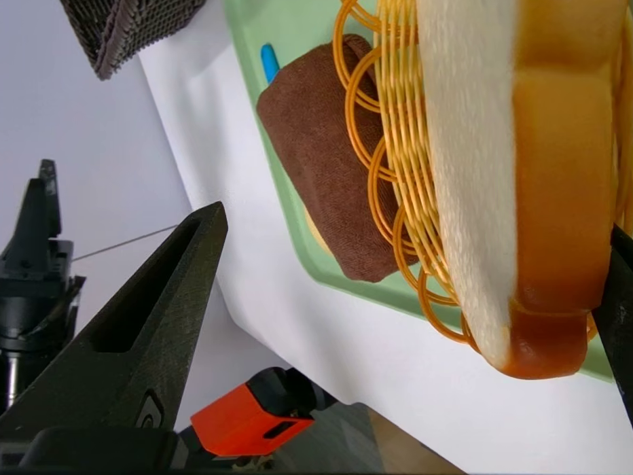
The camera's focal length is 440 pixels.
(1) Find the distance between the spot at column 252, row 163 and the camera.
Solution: about 472 mm
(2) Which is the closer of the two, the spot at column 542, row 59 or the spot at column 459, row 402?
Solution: the spot at column 542, row 59
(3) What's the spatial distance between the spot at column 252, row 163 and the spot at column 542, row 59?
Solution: about 417 mm
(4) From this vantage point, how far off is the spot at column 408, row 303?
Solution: about 298 mm
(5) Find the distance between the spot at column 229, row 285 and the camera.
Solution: about 757 mm
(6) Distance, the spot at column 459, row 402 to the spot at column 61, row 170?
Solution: about 668 mm
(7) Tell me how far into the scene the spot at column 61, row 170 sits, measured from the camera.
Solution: about 702 mm
